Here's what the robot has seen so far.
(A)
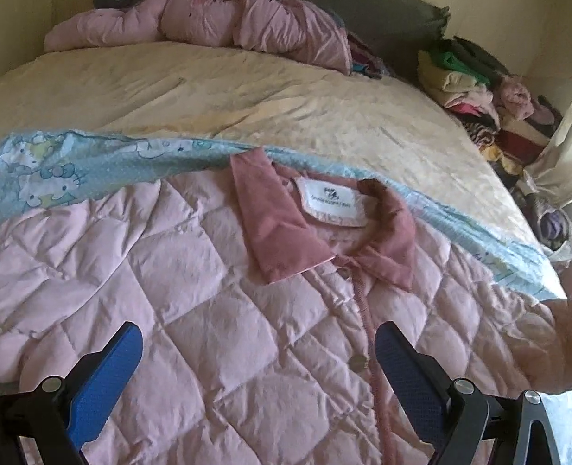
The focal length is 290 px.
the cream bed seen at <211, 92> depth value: 0.587 metres
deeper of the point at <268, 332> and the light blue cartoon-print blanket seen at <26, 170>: The light blue cartoon-print blanket seen at <26, 170>
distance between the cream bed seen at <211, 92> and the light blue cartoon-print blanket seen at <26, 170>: 0.437 metres
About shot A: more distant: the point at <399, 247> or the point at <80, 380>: The point at <399, 247>
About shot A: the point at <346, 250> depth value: 0.305 metres
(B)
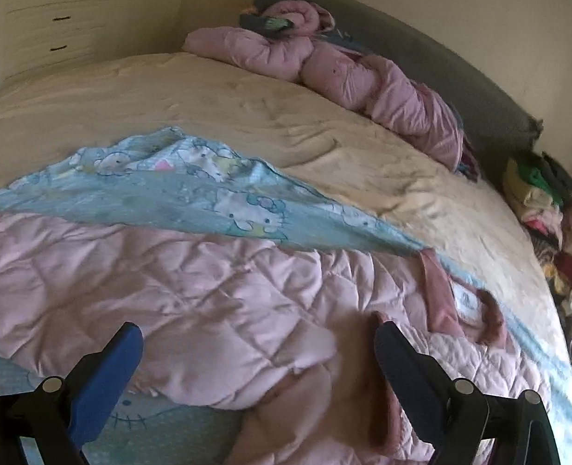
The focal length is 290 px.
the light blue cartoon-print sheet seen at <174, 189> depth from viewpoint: 0.362 metres
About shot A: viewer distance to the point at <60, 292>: 0.170 metres
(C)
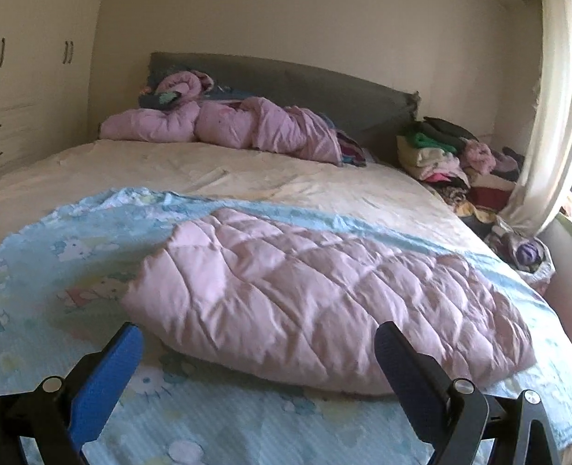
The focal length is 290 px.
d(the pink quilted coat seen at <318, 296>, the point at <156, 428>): 0.208 metres
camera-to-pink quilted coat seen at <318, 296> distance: 0.279 metres
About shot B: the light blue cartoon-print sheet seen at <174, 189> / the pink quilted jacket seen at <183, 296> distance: 0.196 metres
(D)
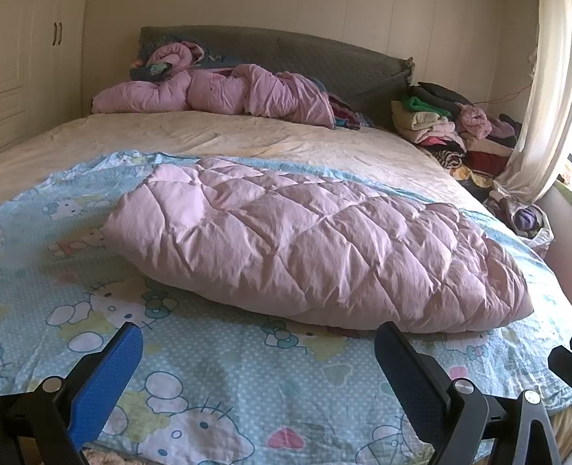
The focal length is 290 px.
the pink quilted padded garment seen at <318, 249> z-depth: 0.267 metres
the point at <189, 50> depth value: 1.435 metres
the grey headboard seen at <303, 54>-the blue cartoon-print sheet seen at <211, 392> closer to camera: The blue cartoon-print sheet
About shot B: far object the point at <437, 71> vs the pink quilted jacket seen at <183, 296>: The point at <437, 71>
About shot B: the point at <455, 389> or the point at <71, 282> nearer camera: The point at <455, 389>
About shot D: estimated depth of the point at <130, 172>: 0.572 metres
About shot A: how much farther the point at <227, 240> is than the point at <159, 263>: 0.036 metres
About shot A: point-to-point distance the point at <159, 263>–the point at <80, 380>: 0.174 metres
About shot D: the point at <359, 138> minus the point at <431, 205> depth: 0.892 metres
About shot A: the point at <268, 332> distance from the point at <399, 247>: 0.187 metres
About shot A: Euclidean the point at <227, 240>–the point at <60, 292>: 0.157 metres
